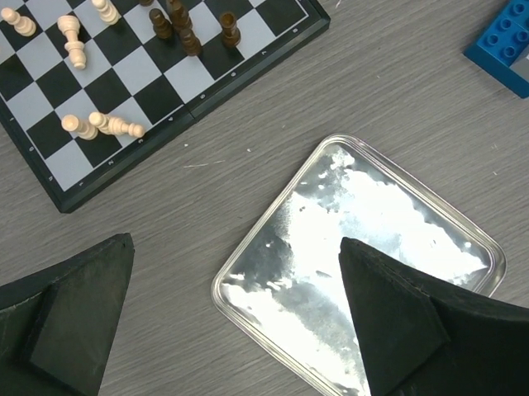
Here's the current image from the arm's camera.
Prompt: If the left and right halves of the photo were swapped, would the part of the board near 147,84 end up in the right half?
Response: Yes.

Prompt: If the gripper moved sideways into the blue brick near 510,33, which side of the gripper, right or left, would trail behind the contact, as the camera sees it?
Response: Left.

